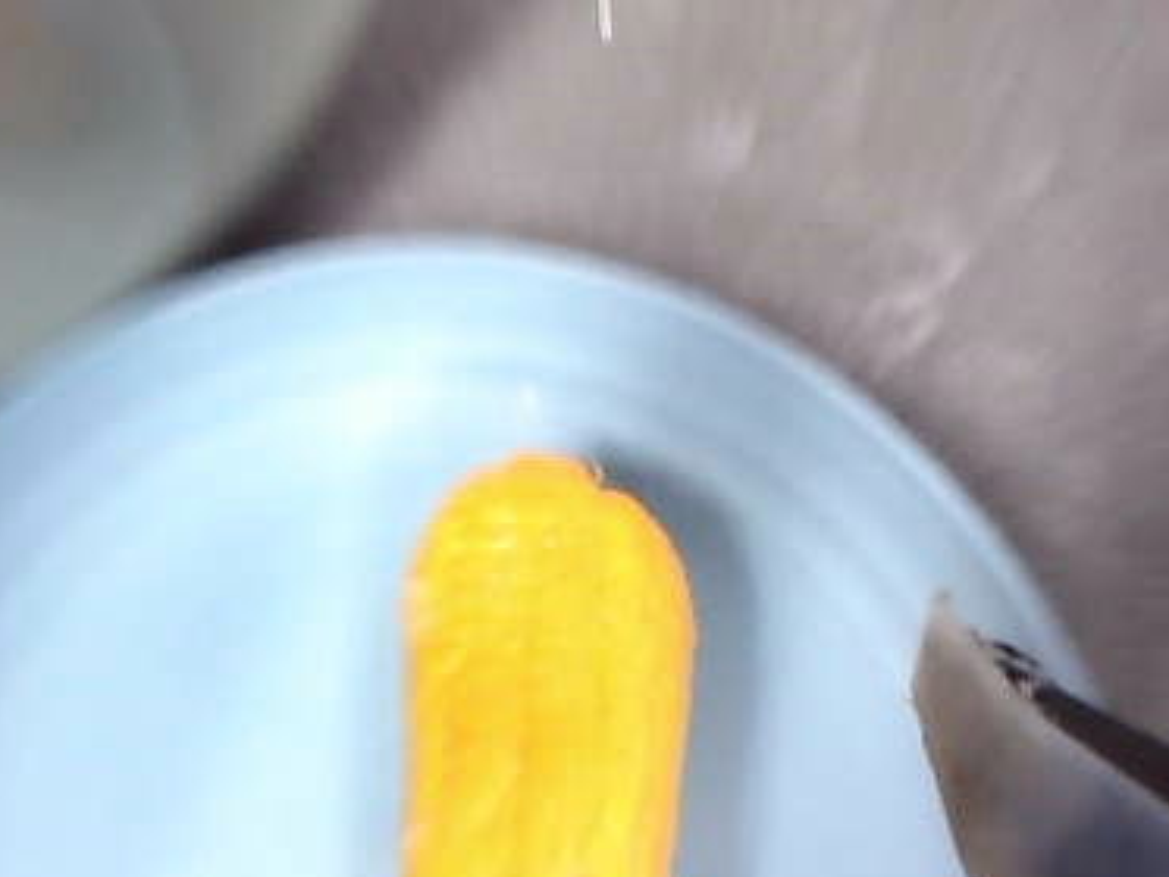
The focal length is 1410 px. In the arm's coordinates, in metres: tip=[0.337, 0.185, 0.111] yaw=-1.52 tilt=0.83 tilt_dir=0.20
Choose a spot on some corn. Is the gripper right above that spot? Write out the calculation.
Corn: at (543, 740)
Spot straight below the gripper: (509, 780)
Gap right in the image ≈ 0.005 m
Gap up in the image ≈ 0.005 m
Image right, in the arm's axes = (cos(yaw), sin(yaw)) = (cos(-1.52), sin(-1.52)) = (0.051, -0.999)
Image up, in the arm's axes = (-sin(yaw), cos(yaw)) = (0.999, 0.051)
Move = gap right × image right + gap up × image up = 0.005 × (0.051, -0.999) + 0.005 × (0.999, 0.051) = (0.005, -0.005) m
Goal = tip + move = (0.337, 0.185) + (0.005, -0.005) = (0.342, 0.180) m
Distance to move = √(0.005² + (-0.005)²) = 0.007 m
Lined up (within 0.02 m)? 0.007 < 0.02, so yes
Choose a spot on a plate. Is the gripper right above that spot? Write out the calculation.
Plate: at (136, 684)
Spot straight below the gripper: (509, 780)
Gap right in the image ≈ -0.066 m
Gap up in the image ≈ 0.023 m
Image right, in the arm's axes = (cos(yaw), sin(yaw)) = (cos(-1.52), sin(-1.52)) = (0.051, -0.999)
Image up, in the arm's axes = (-sin(yaw), cos(yaw)) = (0.999, 0.051)
Move = gap right × image right + gap up × image up = -0.066 × (0.051, -0.999) + 0.023 × (0.999, 0.051) = (0.020, 0.067) m
Goal = tip + move = (0.337, 0.185) + (0.020, 0.067) = (0.357, 0.252) m
Distance to move = √(0.020² + 0.067²) = 0.070 m
Lined up (within 0.02 m)? 0.070 ≥ 0.02, so no
